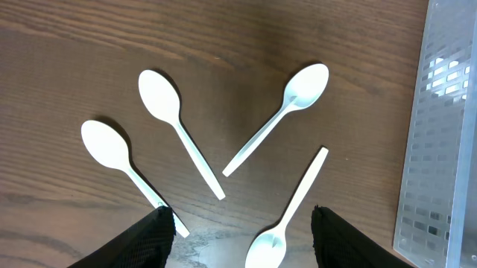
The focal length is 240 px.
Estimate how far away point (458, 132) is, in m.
0.213
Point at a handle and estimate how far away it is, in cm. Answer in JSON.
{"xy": [196, 155], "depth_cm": 27.7}
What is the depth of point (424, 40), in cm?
29.4
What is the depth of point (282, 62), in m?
0.292
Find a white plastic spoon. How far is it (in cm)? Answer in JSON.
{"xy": [307, 84], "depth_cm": 27.7}
